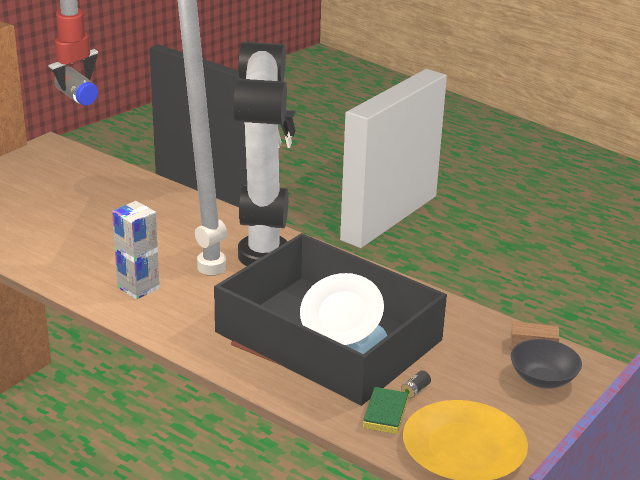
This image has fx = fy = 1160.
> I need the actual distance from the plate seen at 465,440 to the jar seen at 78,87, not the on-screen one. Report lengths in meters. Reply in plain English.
Somewhere around 1.32 meters.
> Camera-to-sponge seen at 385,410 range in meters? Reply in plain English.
Roughly 2.29 meters.
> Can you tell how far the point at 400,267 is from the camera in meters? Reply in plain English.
The point at 400,267 sits about 4.28 meters away.
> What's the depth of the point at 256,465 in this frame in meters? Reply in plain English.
3.33 meters.
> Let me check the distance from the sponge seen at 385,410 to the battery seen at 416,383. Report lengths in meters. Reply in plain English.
Just about 0.11 meters.
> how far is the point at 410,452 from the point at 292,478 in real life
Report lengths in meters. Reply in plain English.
~1.15 meters
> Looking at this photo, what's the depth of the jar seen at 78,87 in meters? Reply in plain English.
2.87 meters from the camera.
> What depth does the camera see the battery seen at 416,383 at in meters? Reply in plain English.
Close to 2.36 meters.
